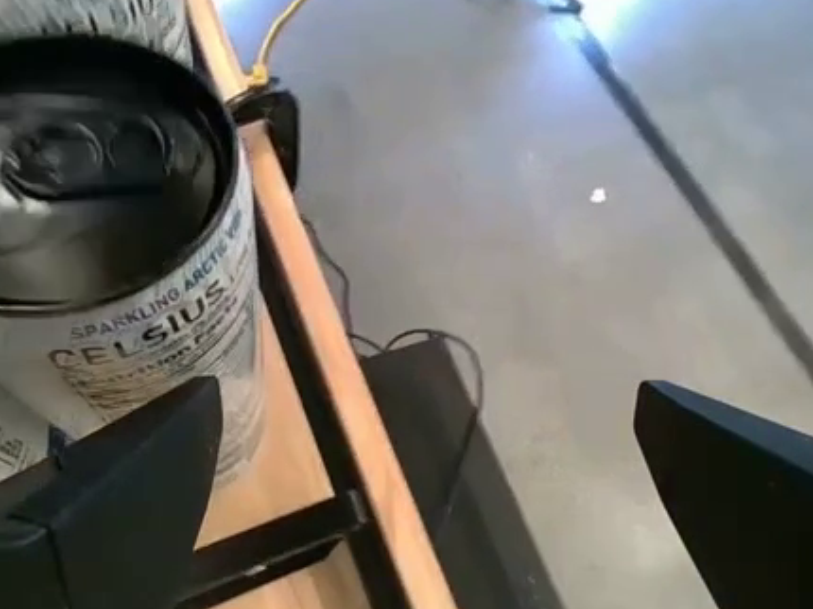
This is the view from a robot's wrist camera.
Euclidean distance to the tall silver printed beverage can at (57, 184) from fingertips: 7.2 cm
